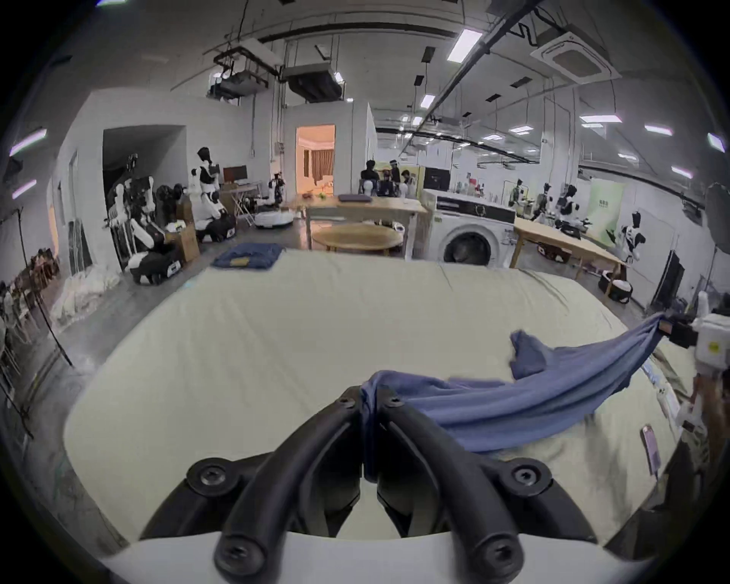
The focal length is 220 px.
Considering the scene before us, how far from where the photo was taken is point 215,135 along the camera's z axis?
319.8cm

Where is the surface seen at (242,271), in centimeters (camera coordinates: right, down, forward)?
(-45.6, -8.0, 72.3)

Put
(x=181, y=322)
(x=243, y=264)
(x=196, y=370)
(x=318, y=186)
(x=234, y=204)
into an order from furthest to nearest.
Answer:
(x=318, y=186) → (x=234, y=204) → (x=243, y=264) → (x=181, y=322) → (x=196, y=370)

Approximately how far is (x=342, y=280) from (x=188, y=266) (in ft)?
8.158

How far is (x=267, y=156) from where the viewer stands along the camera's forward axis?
4.482m

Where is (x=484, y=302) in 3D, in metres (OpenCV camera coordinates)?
(0.399, 0.031, 0.652)

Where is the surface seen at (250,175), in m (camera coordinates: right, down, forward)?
(-3.014, -3.102, 4.656)

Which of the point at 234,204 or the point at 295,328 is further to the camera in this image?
the point at 234,204

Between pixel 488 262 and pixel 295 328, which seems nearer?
pixel 295 328

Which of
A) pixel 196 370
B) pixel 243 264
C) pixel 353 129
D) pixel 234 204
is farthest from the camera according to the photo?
pixel 353 129

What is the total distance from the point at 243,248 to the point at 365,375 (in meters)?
0.768

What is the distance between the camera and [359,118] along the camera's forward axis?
4535 mm

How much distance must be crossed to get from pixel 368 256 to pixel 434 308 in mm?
434

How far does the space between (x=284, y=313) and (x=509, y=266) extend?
155.9 centimetres

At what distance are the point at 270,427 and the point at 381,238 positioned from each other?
1.582 m

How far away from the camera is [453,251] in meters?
1.356

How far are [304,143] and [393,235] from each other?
5.655 metres

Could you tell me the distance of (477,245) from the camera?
132.4 centimetres

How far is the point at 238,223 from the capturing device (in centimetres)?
367.8

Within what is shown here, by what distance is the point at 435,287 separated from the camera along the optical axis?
0.722m

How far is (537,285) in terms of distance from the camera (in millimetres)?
789

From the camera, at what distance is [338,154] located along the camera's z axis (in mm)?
5080

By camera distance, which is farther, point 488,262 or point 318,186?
point 318,186
